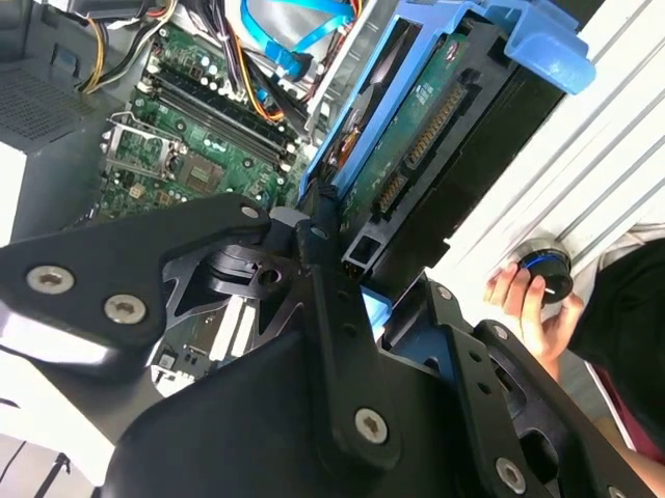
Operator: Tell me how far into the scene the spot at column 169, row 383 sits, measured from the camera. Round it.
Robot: 37 centimetres.
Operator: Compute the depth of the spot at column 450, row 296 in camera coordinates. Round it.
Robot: 12 centimetres.
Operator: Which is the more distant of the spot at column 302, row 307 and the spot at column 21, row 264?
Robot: The spot at column 302, row 307.
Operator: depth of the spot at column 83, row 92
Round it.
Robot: 39 centimetres.
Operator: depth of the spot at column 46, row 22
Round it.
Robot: 38 centimetres.
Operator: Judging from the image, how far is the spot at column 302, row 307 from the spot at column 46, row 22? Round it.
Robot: 44 centimetres.
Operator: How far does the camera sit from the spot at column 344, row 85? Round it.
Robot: 39 centimetres.
